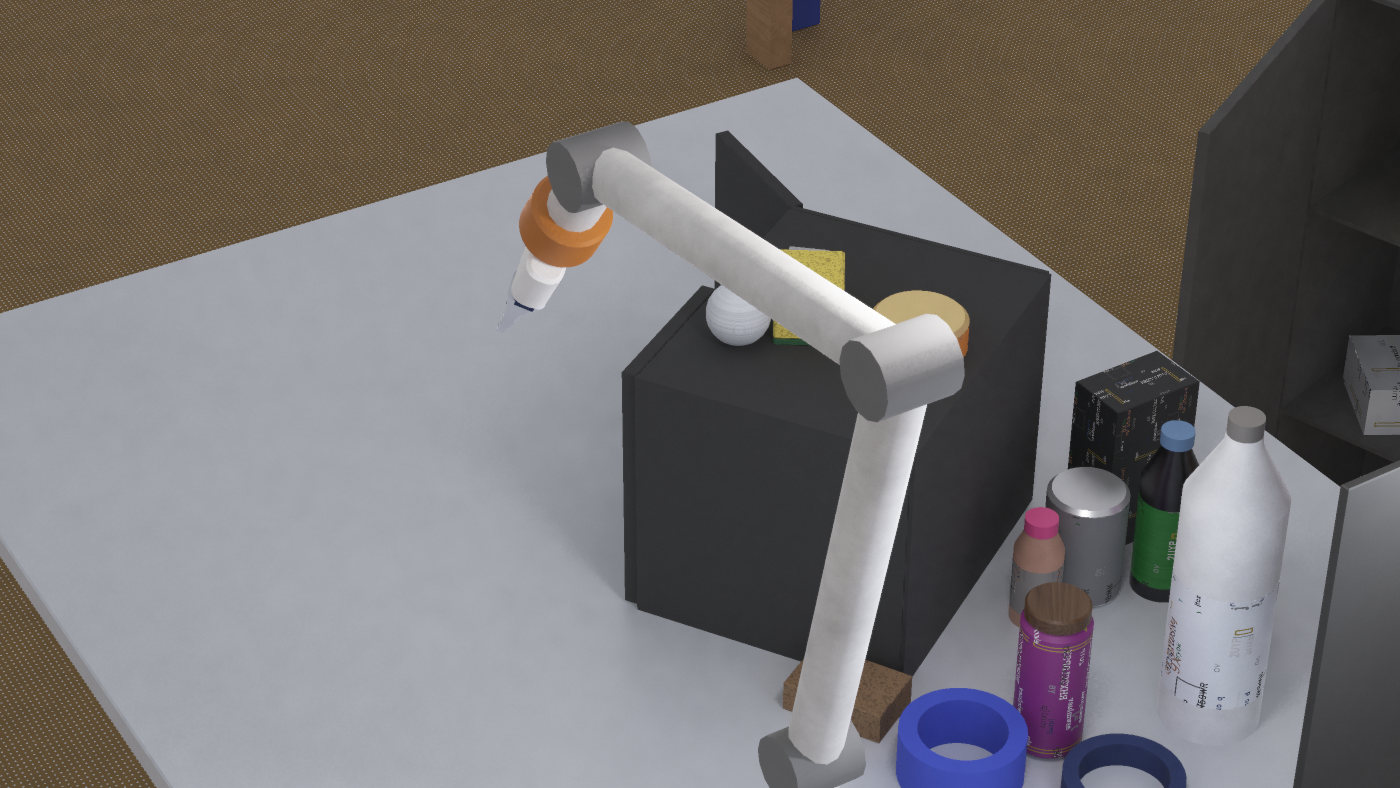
How far into the scene is the bottle near x=1035, y=558, counting from the camera? Answer in a sentence.
Answer:
The camera sees the bottle near x=1035, y=558 at a depth of 258 centimeters.
How much is the distance from the ball near x=734, y=318 to the bottle near x=1035, y=558? Answer in a sentence.
Answer:
The vector from the ball near x=734, y=318 to the bottle near x=1035, y=558 has a length of 35 centimeters.
Quick one: depth of the ball near x=734, y=318? Answer in a sentence.
Answer:
The ball near x=734, y=318 sits 251 centimeters from the camera.
Determine whether point x=778, y=753 is positioned farther from the camera than point x=1239, y=392. Return a boolean.
Answer:
false
Work out how far point x=1239, y=392 is from point x=1170, y=527. Answer in a sentence.
Answer:
The segment joining point x=1239, y=392 and point x=1170, y=527 has a length of 117 centimeters.
Is point x=1027, y=494 nearer to the point the photo was taken from than point x=729, y=287? Return a boolean.
Answer:
false
What's the camera's distance to point x=518, y=430? Answer in a sentence.
Answer:
Seen from the camera, point x=518, y=430 lies at a depth of 288 centimeters.
At what distance from the camera does point x=480, y=697 appear? Answer in a sentence.
Answer:
Point x=480, y=697 appears at a camera distance of 255 centimeters.
